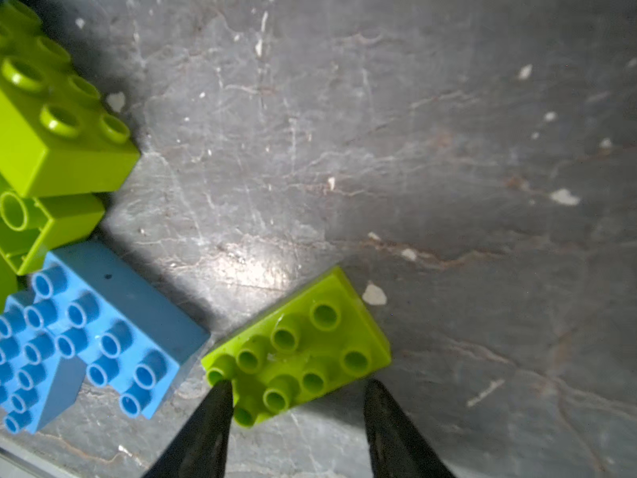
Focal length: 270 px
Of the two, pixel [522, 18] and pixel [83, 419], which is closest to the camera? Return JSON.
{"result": "pixel [522, 18]"}

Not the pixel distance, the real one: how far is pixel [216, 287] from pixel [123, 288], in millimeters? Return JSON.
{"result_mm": 35}

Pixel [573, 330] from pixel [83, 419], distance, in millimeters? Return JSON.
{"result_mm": 220}

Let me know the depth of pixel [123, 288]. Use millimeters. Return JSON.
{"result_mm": 97}

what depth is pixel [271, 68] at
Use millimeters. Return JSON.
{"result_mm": 80}

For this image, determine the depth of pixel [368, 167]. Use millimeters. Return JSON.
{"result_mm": 81}

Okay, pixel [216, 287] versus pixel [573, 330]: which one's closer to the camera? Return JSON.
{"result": "pixel [573, 330]"}

